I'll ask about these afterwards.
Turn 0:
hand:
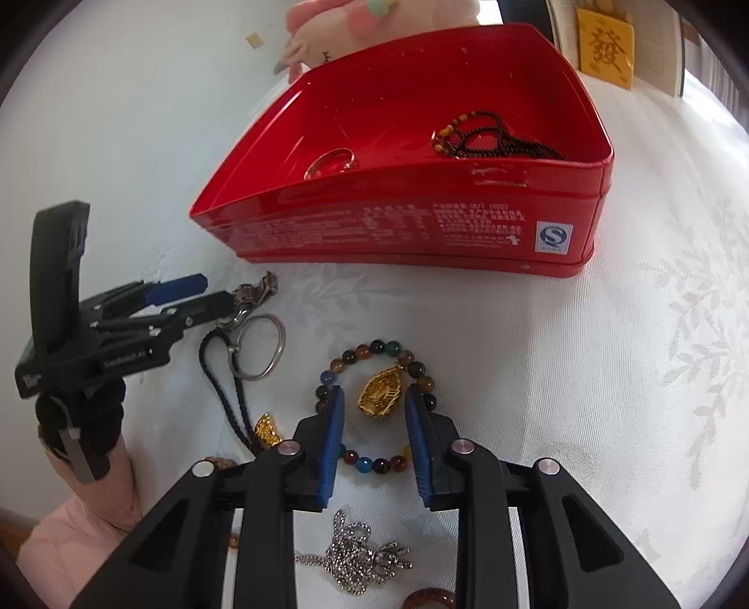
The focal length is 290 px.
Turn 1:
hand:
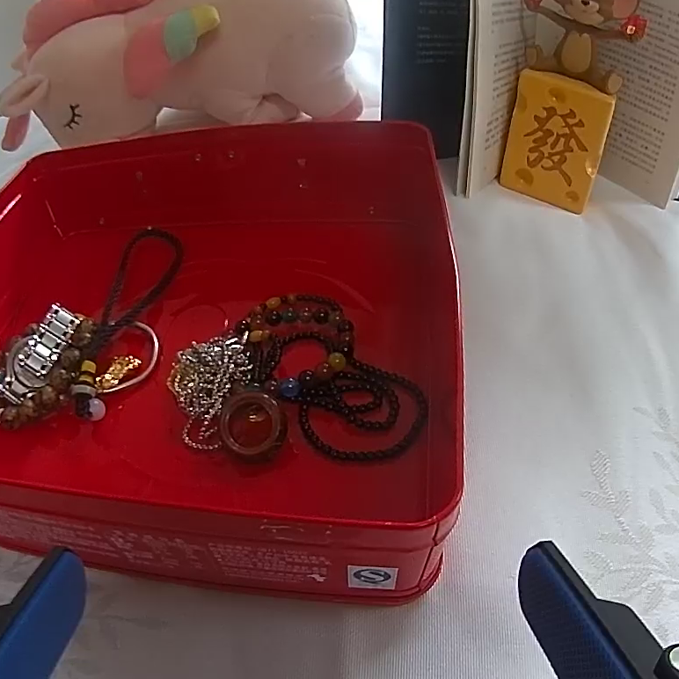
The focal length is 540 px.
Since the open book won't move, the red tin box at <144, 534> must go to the right in the image to meet it.
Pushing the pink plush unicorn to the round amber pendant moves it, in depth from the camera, closer
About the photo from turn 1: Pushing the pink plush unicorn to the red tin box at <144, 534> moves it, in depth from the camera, closer
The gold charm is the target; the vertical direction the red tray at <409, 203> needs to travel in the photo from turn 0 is down.
